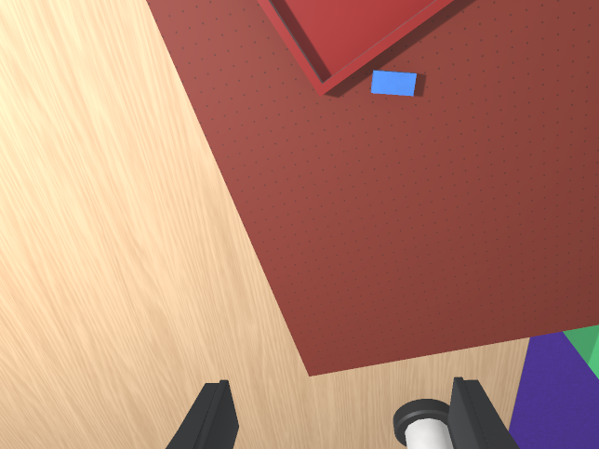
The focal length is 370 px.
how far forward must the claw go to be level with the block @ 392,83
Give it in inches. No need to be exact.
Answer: 11 inches.
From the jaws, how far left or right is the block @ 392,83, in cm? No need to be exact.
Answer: 4 centimetres right.
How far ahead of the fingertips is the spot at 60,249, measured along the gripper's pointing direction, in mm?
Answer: 287 millimetres.
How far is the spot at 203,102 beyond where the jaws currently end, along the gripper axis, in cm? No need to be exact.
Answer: 28 centimetres.
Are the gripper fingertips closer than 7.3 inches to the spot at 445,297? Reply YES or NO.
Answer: NO.
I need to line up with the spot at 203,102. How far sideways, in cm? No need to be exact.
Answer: 13 centimetres left.
